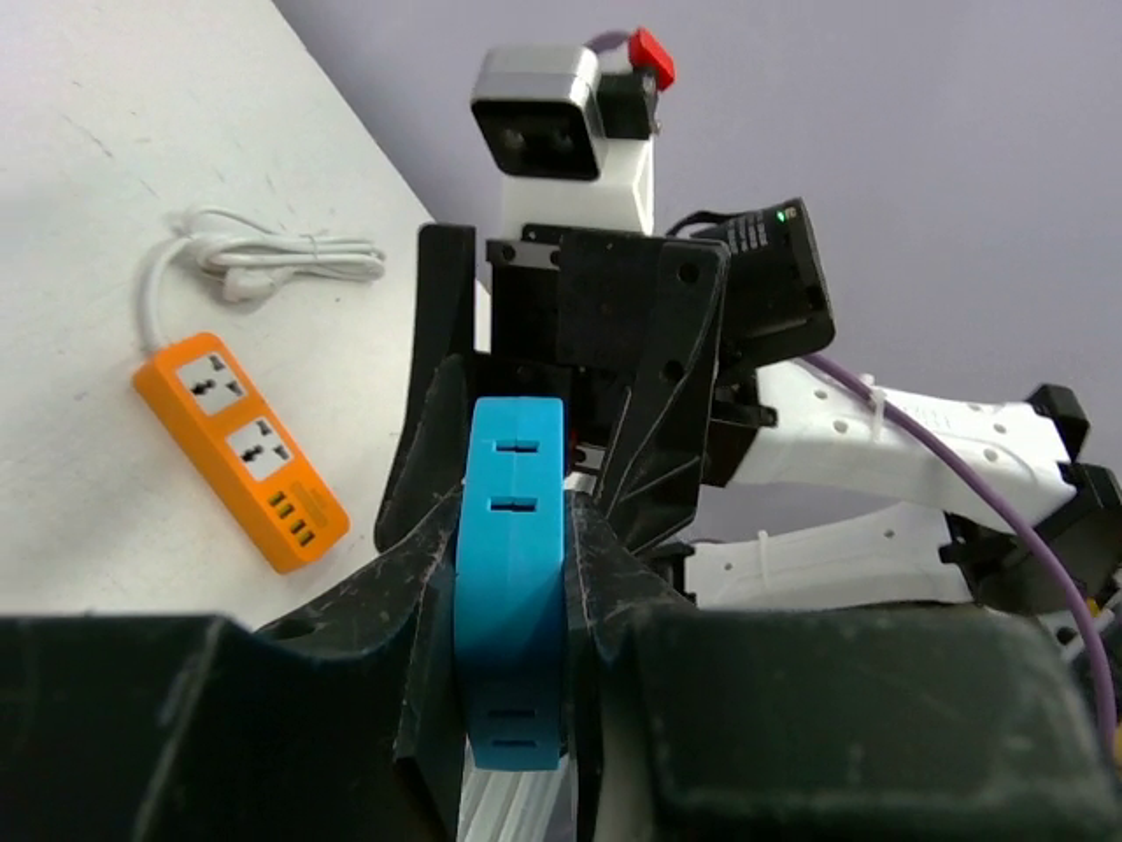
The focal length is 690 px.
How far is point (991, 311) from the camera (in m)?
0.663
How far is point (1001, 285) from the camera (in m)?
0.648
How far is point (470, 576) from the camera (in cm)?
9.5
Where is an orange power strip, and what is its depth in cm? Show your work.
Pixel: (193, 385)
Edges: (166, 348), (322, 553)
Span in the image = sqrt((322 - 166)^2 + (553 - 348)^2) = 258 px
True span ≈ 15.7 cm
Distance from the camera = focal length * true span / span in the image = 690 * 15.7 / 258 = 42.0 cm
